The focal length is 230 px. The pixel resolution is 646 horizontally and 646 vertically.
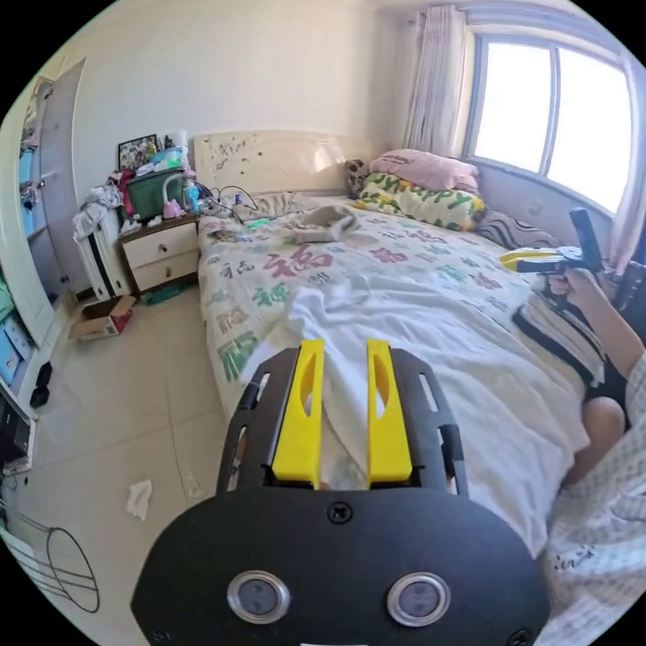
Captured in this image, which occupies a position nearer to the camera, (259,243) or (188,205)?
(259,243)

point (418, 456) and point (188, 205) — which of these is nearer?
point (418, 456)

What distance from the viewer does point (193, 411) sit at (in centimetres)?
86.6

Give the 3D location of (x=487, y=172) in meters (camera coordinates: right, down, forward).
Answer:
(1.459, -1.419, 1.450)

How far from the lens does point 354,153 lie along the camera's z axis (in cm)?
213.2

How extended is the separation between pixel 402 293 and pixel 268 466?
616mm

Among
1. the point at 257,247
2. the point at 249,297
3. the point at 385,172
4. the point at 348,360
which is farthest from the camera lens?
the point at 385,172

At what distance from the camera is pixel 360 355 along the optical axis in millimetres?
435

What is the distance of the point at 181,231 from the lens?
138.3cm

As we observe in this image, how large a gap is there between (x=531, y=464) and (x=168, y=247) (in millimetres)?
2029

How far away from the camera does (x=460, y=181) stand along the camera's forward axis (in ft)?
4.613

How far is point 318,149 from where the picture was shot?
1.967 meters

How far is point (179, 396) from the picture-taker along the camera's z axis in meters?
0.922

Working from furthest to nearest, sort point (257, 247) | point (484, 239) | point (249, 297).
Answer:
1. point (484, 239)
2. point (257, 247)
3. point (249, 297)

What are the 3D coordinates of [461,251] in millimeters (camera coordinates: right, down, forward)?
(702, -380, 988)

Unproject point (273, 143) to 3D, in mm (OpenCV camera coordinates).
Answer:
(-513, -1714, 1756)

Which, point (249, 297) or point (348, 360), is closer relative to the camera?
point (348, 360)

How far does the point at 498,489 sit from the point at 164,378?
4.389 feet

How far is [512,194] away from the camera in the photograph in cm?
131.9

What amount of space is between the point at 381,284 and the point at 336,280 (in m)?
0.135

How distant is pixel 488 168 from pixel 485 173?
0.219 feet

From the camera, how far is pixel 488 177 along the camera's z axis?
4.767ft

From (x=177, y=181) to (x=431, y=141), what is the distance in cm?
235.4
